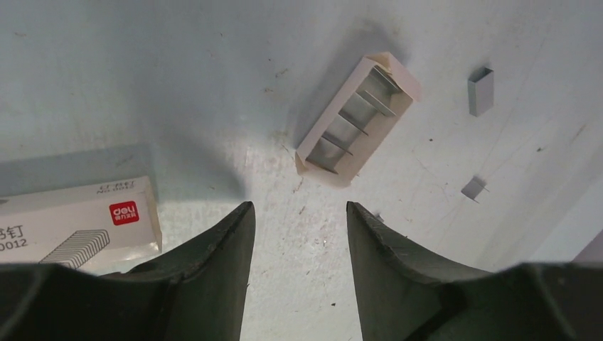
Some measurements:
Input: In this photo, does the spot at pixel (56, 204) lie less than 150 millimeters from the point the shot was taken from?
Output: yes
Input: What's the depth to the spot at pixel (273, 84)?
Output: approximately 125 millimeters
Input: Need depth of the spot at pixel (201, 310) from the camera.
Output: approximately 71 millimeters
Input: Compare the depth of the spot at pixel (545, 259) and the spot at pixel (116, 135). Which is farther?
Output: the spot at pixel (545, 259)
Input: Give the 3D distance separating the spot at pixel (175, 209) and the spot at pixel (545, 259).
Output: approximately 549 millimeters
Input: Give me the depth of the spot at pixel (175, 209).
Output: approximately 140 millimeters
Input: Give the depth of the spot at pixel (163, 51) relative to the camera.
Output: approximately 102 millimeters
